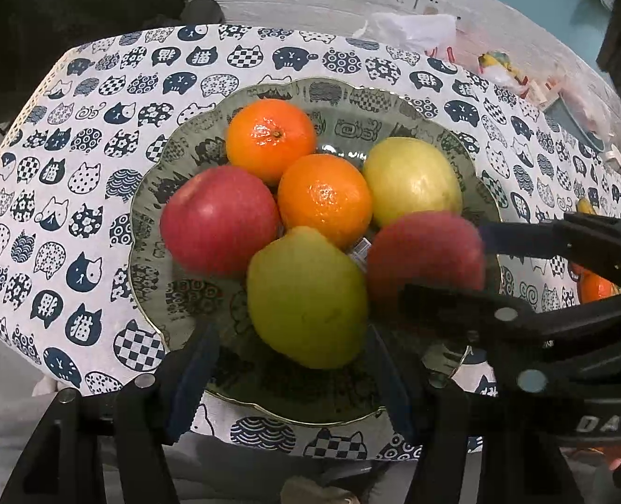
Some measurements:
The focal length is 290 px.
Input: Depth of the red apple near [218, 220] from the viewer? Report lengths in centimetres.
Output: 14.5
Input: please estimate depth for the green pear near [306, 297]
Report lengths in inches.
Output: 5.2
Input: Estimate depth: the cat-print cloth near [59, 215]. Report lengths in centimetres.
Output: 19.6
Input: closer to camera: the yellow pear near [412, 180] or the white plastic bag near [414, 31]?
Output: yellow pear
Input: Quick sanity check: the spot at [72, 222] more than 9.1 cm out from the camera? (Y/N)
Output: Y
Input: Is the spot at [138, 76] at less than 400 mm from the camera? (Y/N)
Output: Y
